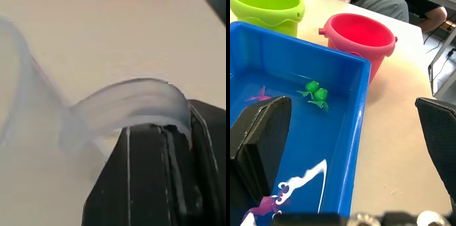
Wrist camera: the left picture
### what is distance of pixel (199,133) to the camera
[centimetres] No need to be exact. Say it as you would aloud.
Seven centimetres

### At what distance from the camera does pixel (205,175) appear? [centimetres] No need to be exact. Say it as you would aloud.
Six centimetres

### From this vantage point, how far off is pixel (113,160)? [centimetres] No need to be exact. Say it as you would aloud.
Seven centimetres

